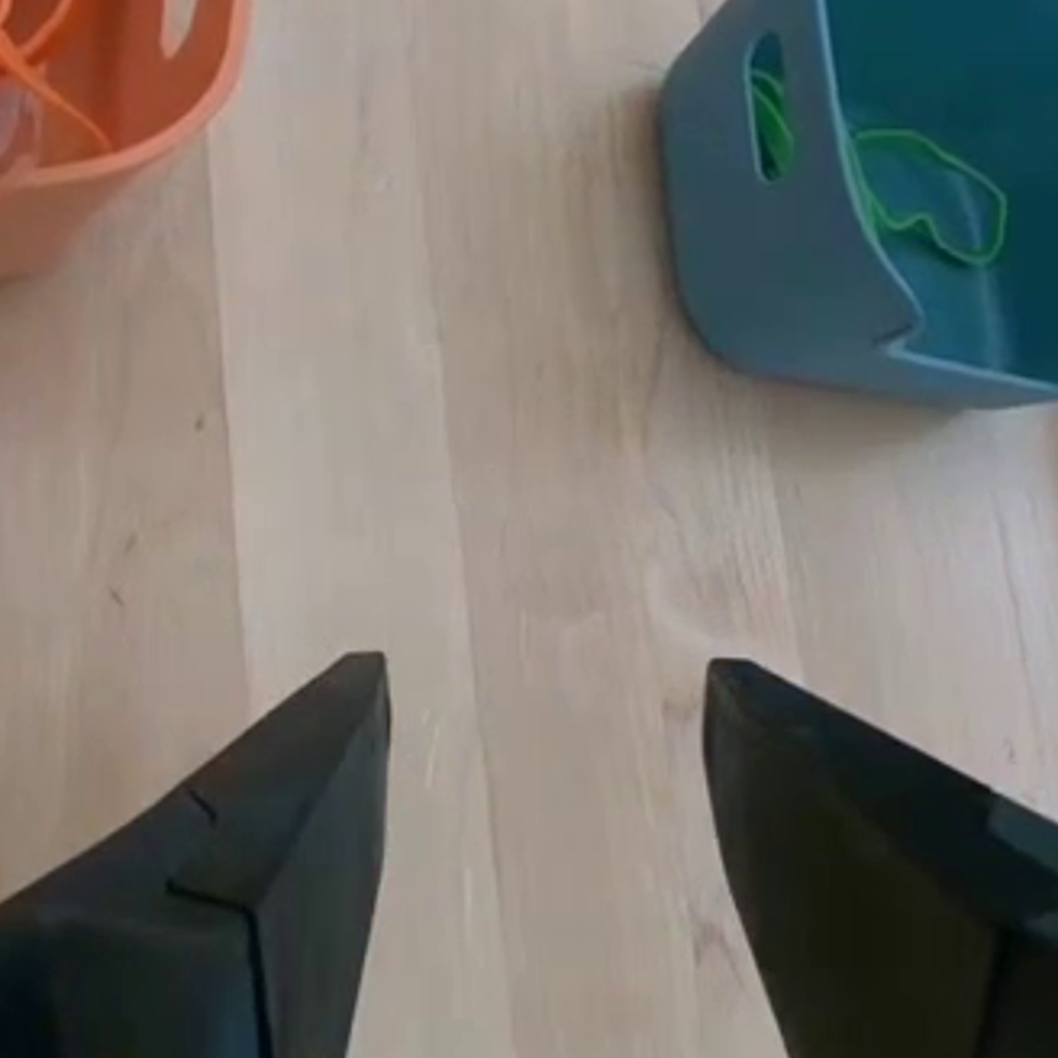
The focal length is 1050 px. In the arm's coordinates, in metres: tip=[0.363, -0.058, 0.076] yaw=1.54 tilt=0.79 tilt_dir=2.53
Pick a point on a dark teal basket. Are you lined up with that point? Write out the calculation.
Dark teal basket: at (933, 198)
Going straight down, the gripper lands at: (274, 748)
Gap right in the image ≈ 0.196 m
Gap up in the image ≈ 0.169 m
Image right, in the arm's axes = (cos(yaw), sin(yaw)) = (cos(1.54), sin(1.54)) = (0.031, 1.000)
Image up, in the arm's axes = (-sin(yaw), cos(yaw)) = (-1.000, 0.031)
Move = gap right × image right + gap up × image up = 0.196 × (0.031, 1.000) + 0.169 × (-1.000, 0.031) = (-0.163, 0.201) m
Goal = tip + move = (0.363, -0.058) + (-0.163, 0.201) = (0.200, 0.143) m
Length of the move = √((-0.163)² + 0.201²) = 0.259 m
Lined up (within 0.02 m)? 0.259 ≥ 0.02, so no
